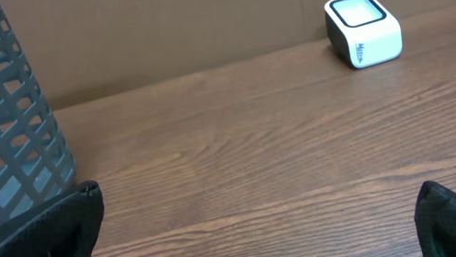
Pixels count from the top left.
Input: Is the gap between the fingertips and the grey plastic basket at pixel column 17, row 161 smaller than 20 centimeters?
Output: No
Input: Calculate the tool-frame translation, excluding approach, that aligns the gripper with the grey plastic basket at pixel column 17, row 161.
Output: Left 21.5 centimeters, down 10.2 centimeters
